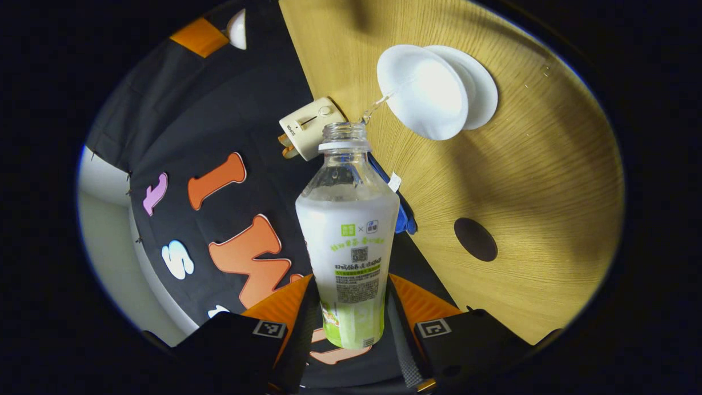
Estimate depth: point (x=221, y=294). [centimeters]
approximately 50.9 cm
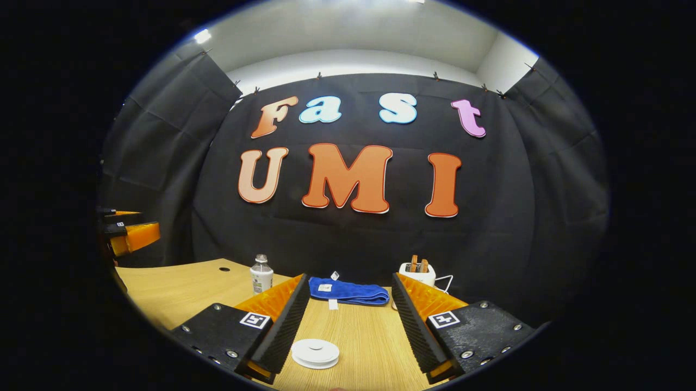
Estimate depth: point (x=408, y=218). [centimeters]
approximately 63.5 cm
